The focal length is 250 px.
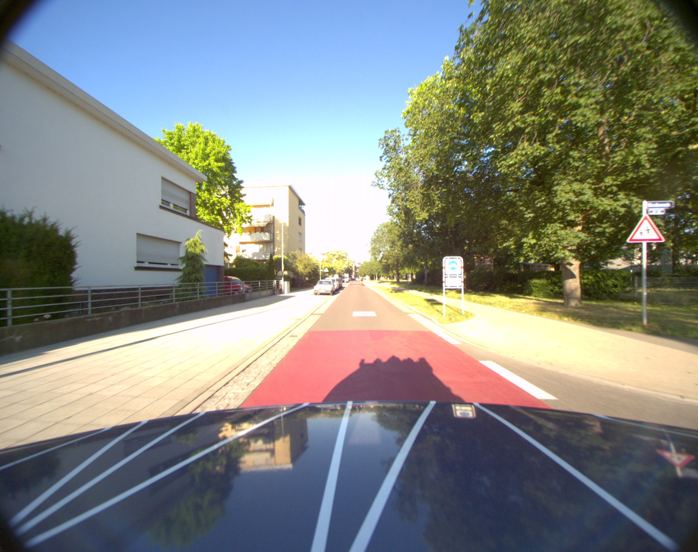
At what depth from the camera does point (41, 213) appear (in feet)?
24.5

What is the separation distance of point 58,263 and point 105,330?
1.89 metres

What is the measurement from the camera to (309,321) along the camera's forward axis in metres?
10.1

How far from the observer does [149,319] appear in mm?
7781

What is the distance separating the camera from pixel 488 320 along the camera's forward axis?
29.0ft

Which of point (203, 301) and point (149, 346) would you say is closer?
point (149, 346)

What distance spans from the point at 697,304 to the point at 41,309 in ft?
67.2

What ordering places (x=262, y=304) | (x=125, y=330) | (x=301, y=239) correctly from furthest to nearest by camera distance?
(x=301, y=239) → (x=262, y=304) → (x=125, y=330)

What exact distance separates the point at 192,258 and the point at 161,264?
179 centimetres

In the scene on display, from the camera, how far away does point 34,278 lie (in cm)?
535

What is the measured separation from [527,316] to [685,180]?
17.9 feet

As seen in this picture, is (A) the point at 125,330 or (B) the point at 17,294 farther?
(A) the point at 125,330

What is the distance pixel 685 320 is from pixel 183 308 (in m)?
16.1

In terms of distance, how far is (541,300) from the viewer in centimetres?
1255

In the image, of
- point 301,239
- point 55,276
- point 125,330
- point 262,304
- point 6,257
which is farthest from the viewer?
point 301,239

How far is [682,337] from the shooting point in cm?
582

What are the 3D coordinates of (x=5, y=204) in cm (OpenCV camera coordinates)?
(-942, -203, 669)

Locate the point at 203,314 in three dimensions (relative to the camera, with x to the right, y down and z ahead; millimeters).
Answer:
(-6191, 1498, 10303)

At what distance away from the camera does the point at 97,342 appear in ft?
19.7

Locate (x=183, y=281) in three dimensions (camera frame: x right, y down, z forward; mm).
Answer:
(-8018, 124, 11801)

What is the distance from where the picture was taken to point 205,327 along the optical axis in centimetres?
791

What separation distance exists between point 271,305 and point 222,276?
20.0 ft

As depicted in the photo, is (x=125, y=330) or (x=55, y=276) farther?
(x=125, y=330)
